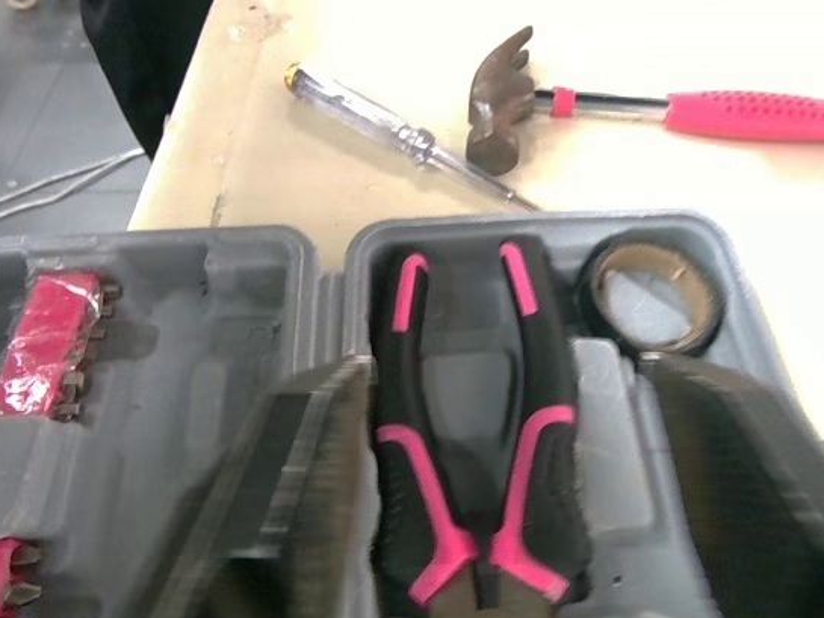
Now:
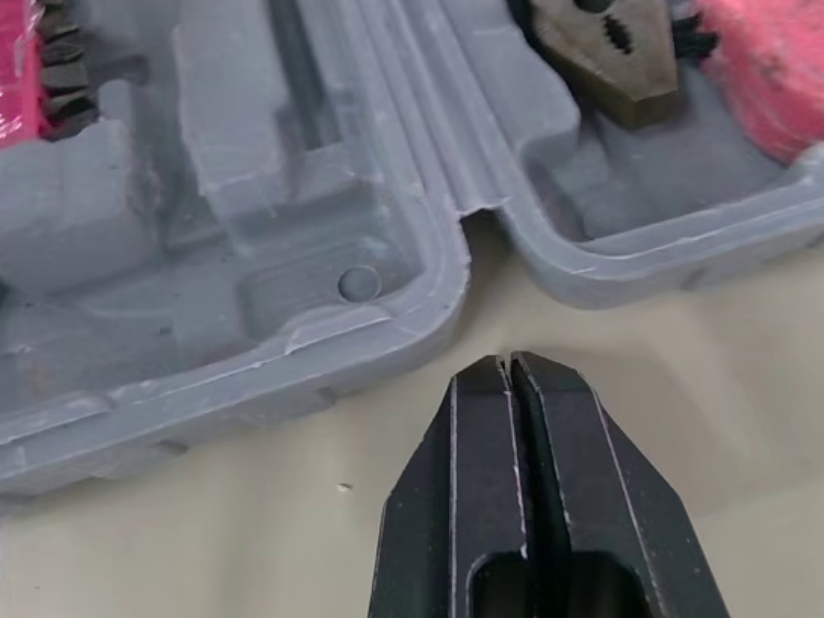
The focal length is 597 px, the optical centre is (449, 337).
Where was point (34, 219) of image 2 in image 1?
out of view
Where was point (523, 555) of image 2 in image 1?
on the gripper
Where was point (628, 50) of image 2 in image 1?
out of view
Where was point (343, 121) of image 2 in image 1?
out of view
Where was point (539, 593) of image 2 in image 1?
on the gripper
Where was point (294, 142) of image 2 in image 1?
out of view
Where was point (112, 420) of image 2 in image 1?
out of view
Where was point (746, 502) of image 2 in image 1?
out of view
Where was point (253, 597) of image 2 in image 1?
out of view
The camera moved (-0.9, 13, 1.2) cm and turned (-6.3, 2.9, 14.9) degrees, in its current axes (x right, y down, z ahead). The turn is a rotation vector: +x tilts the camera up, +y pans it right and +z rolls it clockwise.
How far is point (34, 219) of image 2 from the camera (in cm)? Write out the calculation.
Match in image 1: out of view, so can't triangulate
Estimated depth: about 10.4 cm
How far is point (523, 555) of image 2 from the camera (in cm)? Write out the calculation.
Match in image 1: it moves with the camera, so can't triangulate
Estimated depth: about 5.8 cm
